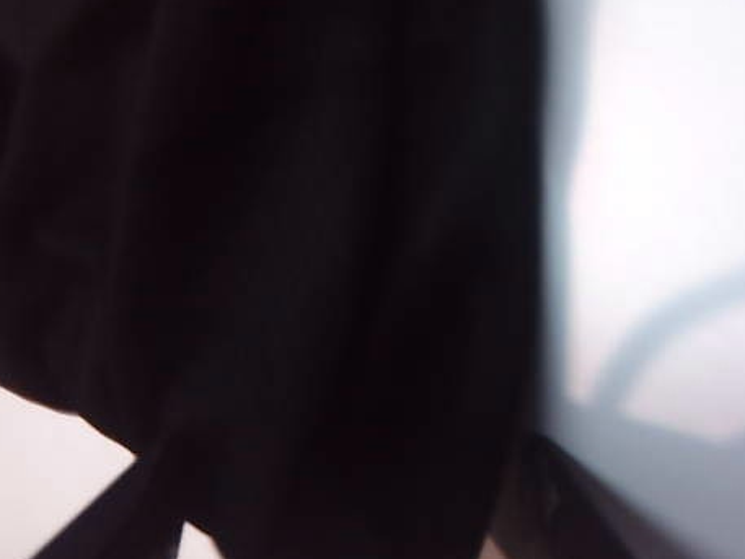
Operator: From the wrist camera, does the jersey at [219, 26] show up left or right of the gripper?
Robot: left
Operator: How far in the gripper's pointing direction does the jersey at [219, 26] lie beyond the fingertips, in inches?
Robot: 1.8
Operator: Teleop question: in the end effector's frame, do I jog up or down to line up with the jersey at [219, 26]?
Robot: up
